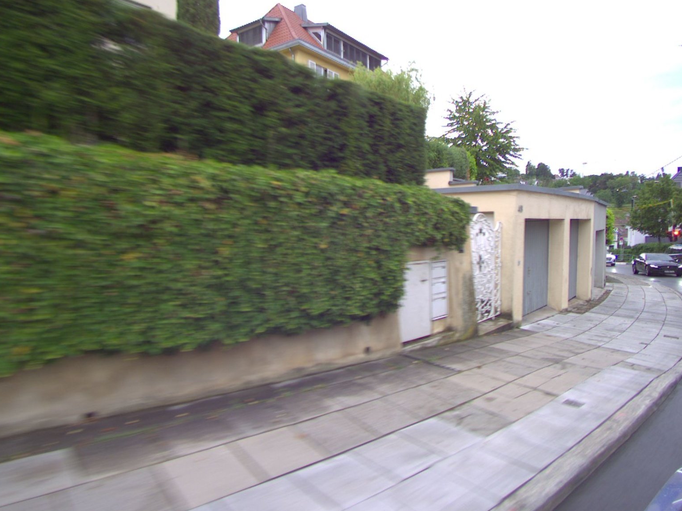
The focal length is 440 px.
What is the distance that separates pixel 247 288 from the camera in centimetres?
395

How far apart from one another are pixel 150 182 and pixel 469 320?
513 centimetres

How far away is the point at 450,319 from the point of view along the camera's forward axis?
6.66 metres

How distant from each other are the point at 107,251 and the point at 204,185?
91 centimetres

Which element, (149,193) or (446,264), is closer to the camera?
(149,193)

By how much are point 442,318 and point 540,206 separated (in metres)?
3.82

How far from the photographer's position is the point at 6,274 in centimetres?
284

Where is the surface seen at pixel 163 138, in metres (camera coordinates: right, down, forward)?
(-1.70, -1.08, 4.20)

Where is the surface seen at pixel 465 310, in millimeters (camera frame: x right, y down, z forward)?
(1904, 811, 6787)

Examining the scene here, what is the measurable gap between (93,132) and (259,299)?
6.72 ft

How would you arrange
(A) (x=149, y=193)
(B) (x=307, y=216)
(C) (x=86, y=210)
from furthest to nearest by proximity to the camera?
(B) (x=307, y=216)
(A) (x=149, y=193)
(C) (x=86, y=210)

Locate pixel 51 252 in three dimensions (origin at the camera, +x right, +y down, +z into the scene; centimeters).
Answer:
(-201, -2, 304)

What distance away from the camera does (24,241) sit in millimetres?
2915

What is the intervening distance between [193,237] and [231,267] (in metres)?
0.42

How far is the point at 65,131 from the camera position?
369 cm

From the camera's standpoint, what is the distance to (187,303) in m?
3.61

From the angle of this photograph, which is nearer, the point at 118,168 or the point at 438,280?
the point at 118,168

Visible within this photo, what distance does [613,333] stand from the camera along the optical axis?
8062 mm

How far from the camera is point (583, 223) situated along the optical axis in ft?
41.6

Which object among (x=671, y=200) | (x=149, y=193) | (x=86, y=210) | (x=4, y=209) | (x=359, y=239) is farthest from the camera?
(x=671, y=200)

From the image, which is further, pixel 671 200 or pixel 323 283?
pixel 671 200

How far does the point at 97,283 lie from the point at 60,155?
90 cm

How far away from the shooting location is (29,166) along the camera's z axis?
2.98 m
